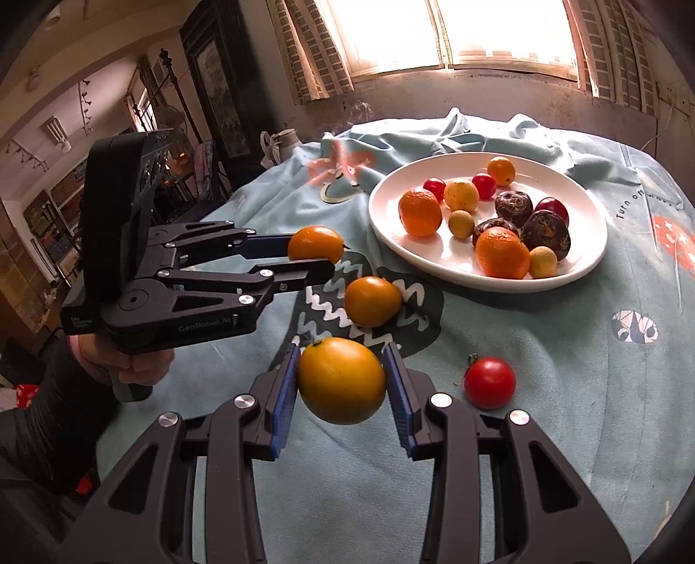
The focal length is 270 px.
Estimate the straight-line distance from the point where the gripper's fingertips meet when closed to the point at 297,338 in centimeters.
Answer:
9.3

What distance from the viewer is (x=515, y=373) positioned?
131 millimetres

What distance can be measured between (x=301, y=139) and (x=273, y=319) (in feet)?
5.01

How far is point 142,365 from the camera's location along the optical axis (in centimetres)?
13.4

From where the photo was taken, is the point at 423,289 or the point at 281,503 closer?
the point at 281,503

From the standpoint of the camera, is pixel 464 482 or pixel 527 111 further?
pixel 527 111

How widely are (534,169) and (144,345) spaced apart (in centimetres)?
41.1

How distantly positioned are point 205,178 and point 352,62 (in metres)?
1.35

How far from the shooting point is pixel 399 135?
409 mm

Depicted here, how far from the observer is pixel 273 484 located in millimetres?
127

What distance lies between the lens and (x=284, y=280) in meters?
0.15

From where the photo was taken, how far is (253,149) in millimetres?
1454

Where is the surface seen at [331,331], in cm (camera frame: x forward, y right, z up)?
(21.1, -1.0, -3.8)

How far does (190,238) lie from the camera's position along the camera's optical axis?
0.17m

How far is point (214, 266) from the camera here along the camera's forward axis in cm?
33.3

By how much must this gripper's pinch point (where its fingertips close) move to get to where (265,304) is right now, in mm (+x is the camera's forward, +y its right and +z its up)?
(4, -42, 26)

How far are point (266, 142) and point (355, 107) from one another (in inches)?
18.47

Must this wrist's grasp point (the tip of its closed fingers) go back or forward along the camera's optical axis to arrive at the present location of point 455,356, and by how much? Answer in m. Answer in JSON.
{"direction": "forward", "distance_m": 0.032}

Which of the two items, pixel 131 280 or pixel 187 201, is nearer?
pixel 131 280

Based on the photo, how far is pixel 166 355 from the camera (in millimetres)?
148

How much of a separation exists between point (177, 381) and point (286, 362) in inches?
7.24

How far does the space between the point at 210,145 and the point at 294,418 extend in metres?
2.05

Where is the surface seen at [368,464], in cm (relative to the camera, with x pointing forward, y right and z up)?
(12.8, 1.4, -10.5)

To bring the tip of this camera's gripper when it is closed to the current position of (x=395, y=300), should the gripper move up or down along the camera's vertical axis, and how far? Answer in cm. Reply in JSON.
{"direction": "up", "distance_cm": 2.4}

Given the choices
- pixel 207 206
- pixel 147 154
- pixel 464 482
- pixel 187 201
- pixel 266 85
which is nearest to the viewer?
pixel 464 482

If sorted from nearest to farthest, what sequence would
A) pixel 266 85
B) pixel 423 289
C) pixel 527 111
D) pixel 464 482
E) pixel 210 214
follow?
pixel 464 482 < pixel 423 289 < pixel 210 214 < pixel 527 111 < pixel 266 85

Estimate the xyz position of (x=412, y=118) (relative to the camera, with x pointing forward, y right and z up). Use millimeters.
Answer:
(1007, 308, 741)
